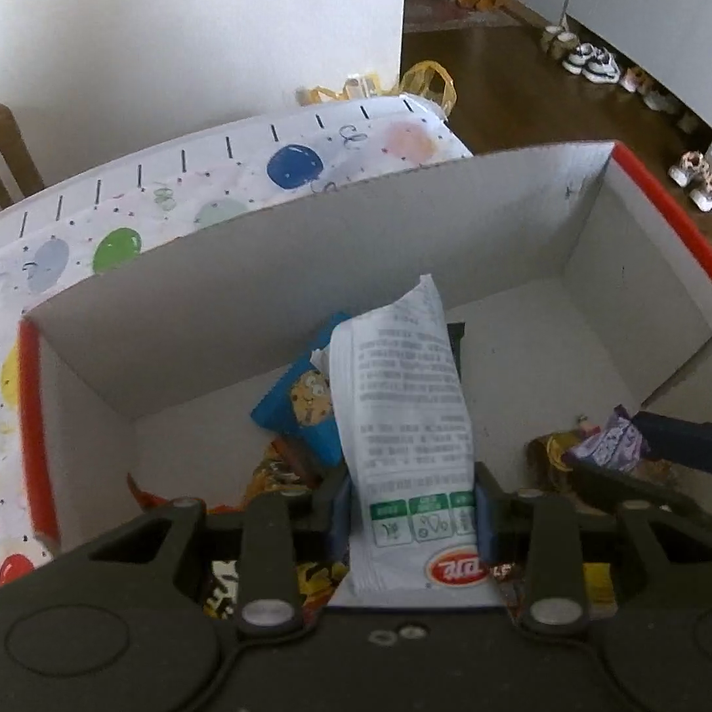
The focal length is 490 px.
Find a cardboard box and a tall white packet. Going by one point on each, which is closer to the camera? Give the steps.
Cardboard box: pixel (583, 285), depth ~ 27.7 cm
Tall white packet: pixel (400, 409), depth ~ 14.0 cm
Compare the depths: 14.0 < 27.7
Closer: tall white packet
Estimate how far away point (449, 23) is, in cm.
197.0
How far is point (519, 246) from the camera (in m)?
0.254
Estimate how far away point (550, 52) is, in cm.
185.1
